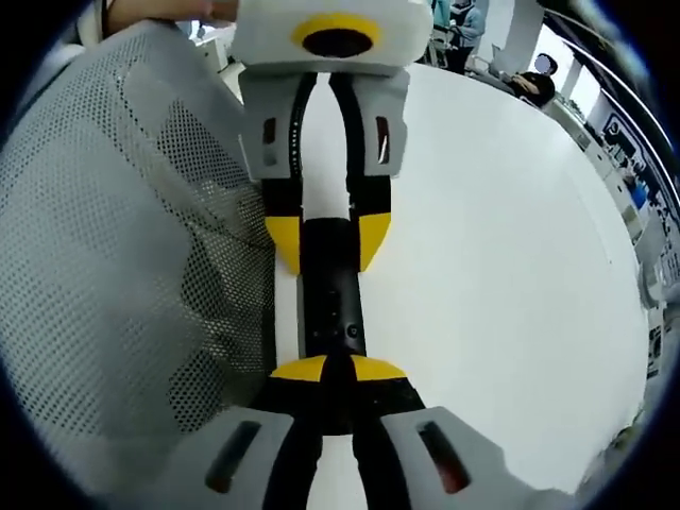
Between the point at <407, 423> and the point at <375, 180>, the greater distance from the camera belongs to the point at <375, 180>.
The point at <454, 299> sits 0.16 m from the camera.
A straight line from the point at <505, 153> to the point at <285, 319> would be 0.40 m long.
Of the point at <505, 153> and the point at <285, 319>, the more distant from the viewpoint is the point at <505, 153>.
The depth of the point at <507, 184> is 0.23 m.
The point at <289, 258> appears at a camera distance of 0.15 m.
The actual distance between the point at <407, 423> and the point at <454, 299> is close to 0.13 m.
